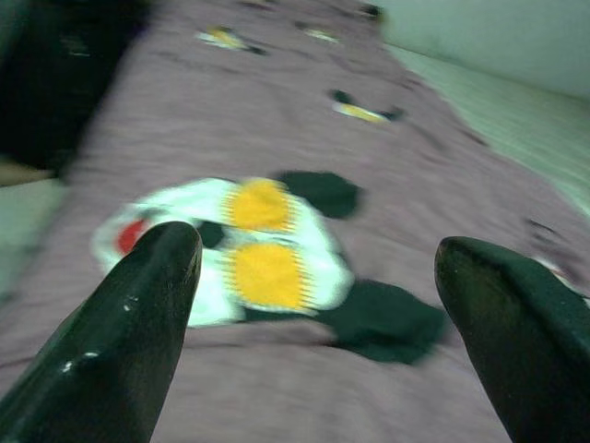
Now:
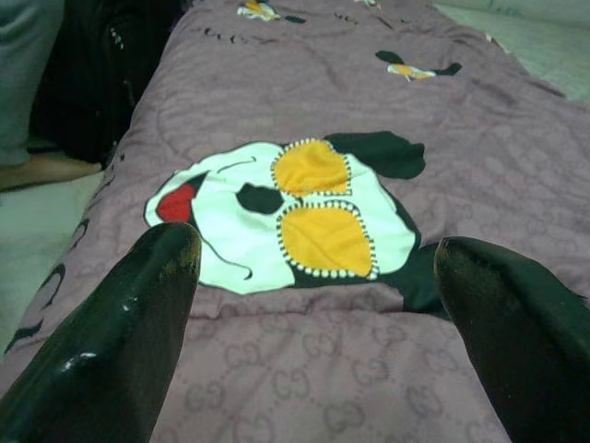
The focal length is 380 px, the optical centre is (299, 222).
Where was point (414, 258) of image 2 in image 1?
[348, 296]
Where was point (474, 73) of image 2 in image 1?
[413, 118]
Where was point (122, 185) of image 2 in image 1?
[74, 213]
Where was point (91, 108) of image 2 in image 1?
[39, 115]
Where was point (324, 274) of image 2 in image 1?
[264, 309]
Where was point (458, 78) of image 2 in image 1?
[399, 123]
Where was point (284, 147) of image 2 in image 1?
[235, 183]
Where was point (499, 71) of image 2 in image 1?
[436, 118]
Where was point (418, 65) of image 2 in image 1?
[366, 107]
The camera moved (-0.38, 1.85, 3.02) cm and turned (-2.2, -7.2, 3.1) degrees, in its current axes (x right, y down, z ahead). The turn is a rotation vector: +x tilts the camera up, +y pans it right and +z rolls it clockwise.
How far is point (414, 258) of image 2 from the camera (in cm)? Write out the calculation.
In image 1: (348, 296)
Lens distortion: small
Without the rotation = (348, 296) rotated by (2.2, 7.2, -3.1) degrees = (401, 279)
Parallax in y = 279 - 258 = 21 px
Pixels from centre = 279 - 222 = 57 px
Depth = (focal length · move down - pixels from centre · move ahead) / parallax = (380 · 1.85 - 57 · 3.02) / 21 = (703 - 172.14) / 21 = 530.86 / 21 = 25.3 cm
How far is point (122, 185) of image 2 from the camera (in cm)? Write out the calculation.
In image 1: (74, 213)
Lens distortion: small
Without the rotation = (74, 213) rotated by (2.2, 7.2, -3.1) degrees = (134, 210)
Parallax in y = 210 - 185 = 25 px
Pixels from centre = 210 - 222 = -12 px
Depth = (focal length · move down - pixels from centre · move ahead) / parallax = (380 · 1.85 - (-12) · 3.02) / 25 = (703 - (-36.24)) / 25 = 739.24 / 25 = 29.6 cm
